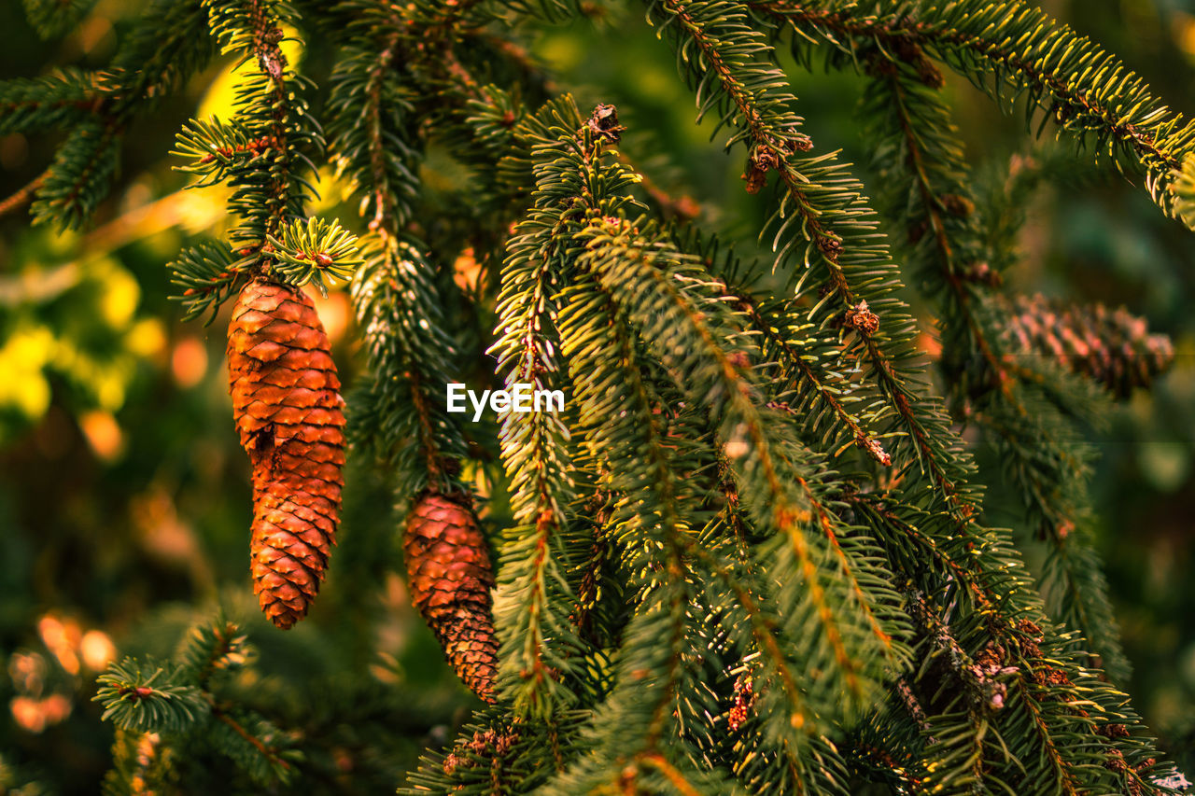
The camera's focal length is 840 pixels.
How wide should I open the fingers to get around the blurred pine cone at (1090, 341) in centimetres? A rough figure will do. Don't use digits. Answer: four centimetres
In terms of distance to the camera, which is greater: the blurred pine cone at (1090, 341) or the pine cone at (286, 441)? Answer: the blurred pine cone
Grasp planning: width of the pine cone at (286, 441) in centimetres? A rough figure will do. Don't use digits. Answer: four centimetres
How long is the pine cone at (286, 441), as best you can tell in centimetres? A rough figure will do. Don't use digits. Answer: twelve centimetres
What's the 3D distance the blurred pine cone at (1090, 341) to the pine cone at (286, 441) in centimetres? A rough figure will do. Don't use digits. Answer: forty-one centimetres
